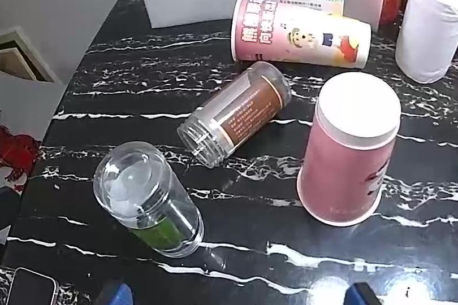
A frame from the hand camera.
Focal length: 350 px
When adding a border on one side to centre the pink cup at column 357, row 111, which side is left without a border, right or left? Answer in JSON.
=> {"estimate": "left"}
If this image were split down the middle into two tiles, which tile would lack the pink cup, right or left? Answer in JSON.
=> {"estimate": "left"}
